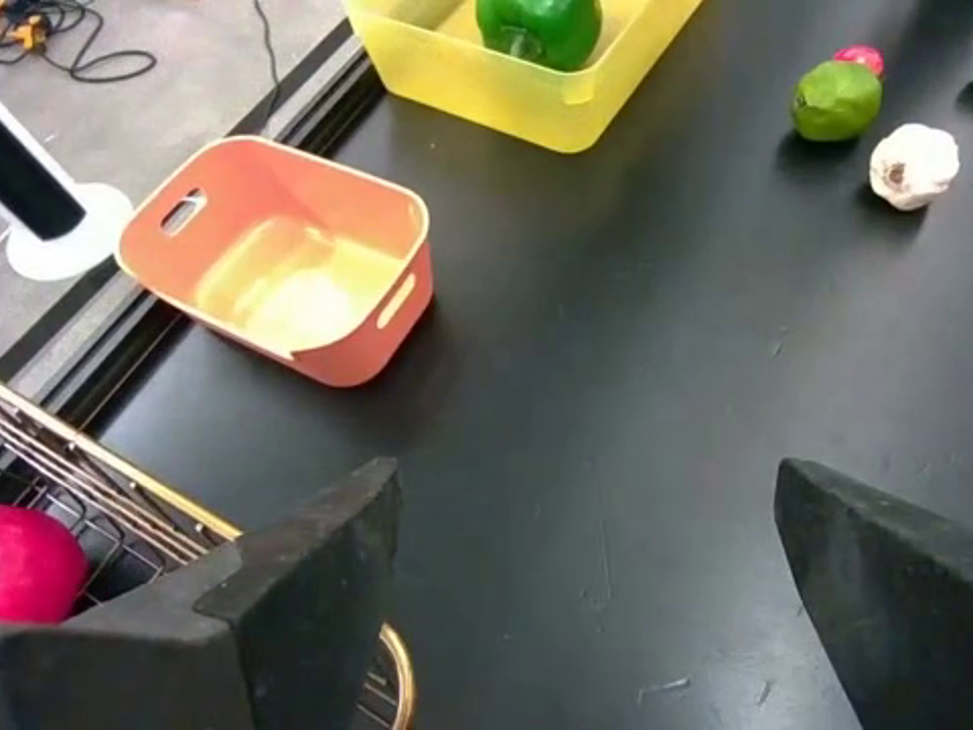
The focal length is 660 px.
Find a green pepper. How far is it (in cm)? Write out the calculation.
Location: (542, 31)
Edge pixels: (483, 35), (599, 35)
Apparent span = 599 - 483 = 116 px
True span: about 7.6 cm
Distance = focal length * true span / apparent span = 660 * 7.6 / 116 = 43.2 cm
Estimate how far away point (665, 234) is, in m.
0.385
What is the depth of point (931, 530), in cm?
7.6
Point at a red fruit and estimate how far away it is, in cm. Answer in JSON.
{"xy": [862, 53], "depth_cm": 40.3}
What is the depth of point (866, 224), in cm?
37.6
